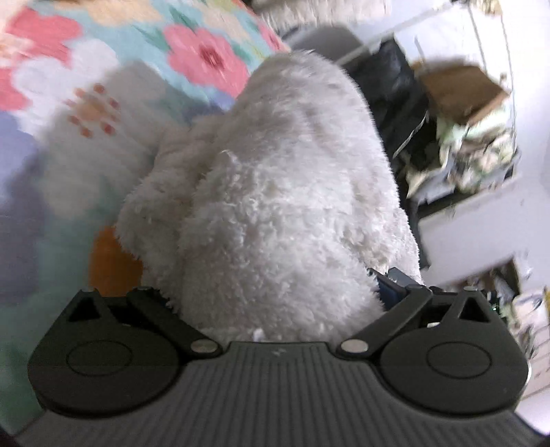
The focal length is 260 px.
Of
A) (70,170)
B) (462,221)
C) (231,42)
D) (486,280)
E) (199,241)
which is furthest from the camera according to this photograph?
(462,221)

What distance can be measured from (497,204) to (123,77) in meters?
3.672

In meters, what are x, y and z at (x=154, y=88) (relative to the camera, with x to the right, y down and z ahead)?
(-0.113, -0.114, 0.194)

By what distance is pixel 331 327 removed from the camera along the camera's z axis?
7.4 cm

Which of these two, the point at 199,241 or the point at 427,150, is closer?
the point at 199,241

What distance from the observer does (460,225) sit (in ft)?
8.767

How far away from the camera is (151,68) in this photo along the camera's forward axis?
0.647 ft

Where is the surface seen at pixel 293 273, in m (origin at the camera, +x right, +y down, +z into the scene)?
(0.005, 0.019, 0.082)

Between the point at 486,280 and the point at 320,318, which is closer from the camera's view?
the point at 320,318

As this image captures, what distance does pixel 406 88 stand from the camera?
112.1cm

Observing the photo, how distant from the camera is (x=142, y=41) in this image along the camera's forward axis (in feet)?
0.647

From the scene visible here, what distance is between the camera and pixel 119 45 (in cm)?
17.0

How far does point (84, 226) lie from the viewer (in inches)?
4.49

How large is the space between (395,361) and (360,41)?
154.7 centimetres

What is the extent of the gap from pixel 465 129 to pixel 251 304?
155.3 cm

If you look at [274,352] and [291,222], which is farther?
[291,222]

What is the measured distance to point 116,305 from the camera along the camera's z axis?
7.8 cm

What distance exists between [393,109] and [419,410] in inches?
56.50

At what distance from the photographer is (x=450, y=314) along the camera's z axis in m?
0.067

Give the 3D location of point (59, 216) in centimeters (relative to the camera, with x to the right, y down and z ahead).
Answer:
(-12.0, 0.1, 10.2)

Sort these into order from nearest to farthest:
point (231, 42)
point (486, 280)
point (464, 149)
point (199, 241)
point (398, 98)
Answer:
point (199, 241) → point (231, 42) → point (398, 98) → point (464, 149) → point (486, 280)

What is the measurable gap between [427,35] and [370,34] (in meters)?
0.392

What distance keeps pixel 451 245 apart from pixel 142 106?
340.9cm
